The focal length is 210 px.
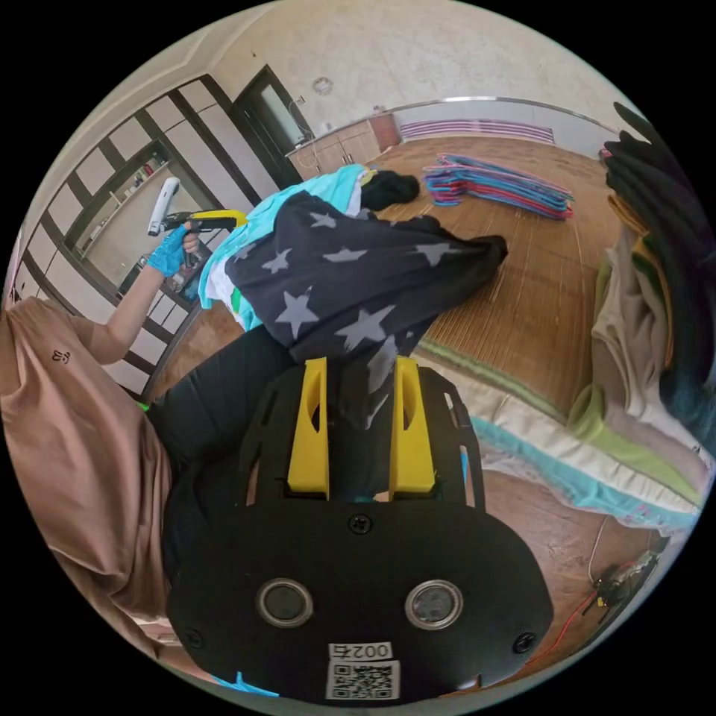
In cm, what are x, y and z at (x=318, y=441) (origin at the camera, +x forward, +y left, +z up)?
(7.1, 1.5, -2.9)

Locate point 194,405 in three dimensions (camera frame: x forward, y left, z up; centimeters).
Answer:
(29.4, 29.3, -7.8)

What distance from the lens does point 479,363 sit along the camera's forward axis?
0.215 metres

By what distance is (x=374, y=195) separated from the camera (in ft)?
1.533

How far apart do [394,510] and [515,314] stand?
0.281 meters

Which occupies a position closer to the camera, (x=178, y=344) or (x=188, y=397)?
(x=188, y=397)

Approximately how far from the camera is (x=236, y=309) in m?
0.459

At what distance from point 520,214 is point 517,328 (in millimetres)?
338

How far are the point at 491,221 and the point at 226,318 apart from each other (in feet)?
7.266

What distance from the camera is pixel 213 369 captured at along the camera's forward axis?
1.094 ft

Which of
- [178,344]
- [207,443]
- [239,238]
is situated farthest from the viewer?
[178,344]

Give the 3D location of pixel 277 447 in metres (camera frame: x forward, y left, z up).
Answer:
(0.068, 0.030, -0.031)

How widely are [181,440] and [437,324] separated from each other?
44.6cm

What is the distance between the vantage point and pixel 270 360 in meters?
0.329

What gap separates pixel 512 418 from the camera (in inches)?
7.03

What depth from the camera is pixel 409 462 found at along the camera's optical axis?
0.065 metres

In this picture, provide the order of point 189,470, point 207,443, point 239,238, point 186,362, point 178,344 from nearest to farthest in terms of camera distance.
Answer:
1. point 189,470
2. point 207,443
3. point 239,238
4. point 186,362
5. point 178,344

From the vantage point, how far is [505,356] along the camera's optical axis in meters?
0.207

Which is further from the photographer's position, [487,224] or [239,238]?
[239,238]

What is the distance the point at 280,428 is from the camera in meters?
0.074

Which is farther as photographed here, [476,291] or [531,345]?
[476,291]

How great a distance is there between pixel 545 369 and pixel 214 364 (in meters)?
0.516

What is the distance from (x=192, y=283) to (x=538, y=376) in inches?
130.34
